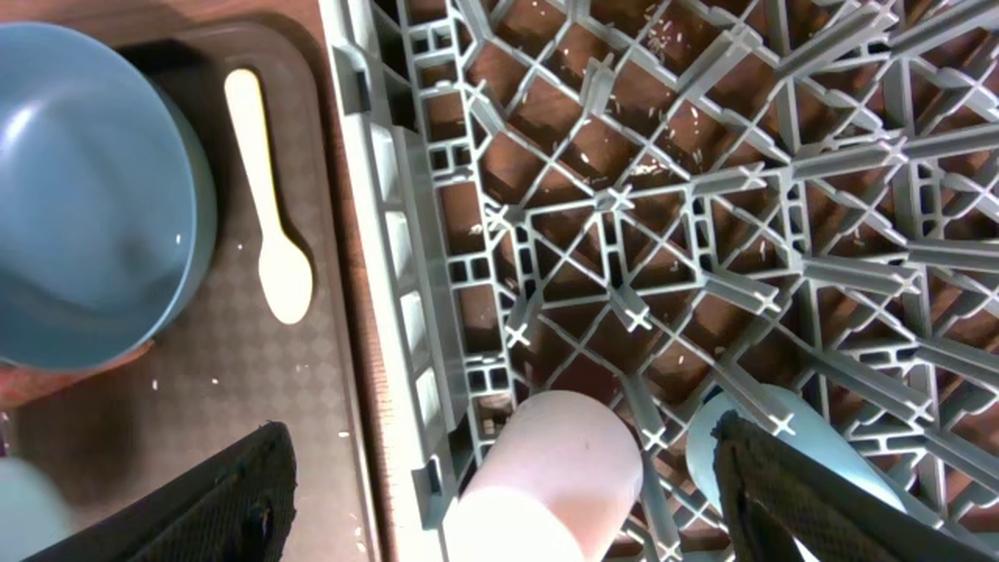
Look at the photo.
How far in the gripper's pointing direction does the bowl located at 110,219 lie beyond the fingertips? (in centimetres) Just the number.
25.2
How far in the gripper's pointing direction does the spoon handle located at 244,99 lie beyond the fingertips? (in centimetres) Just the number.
26.0
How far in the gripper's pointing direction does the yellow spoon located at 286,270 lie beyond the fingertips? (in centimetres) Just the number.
22.4
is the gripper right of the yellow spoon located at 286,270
Yes.
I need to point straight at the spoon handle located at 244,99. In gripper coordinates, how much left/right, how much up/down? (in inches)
left by 6.2 / up by 1.7
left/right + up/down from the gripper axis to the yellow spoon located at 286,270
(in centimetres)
left by 13.5 / down by 5.9
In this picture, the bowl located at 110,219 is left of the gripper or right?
left
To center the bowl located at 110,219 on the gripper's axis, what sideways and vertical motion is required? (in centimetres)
left by 26.2 / down by 3.3
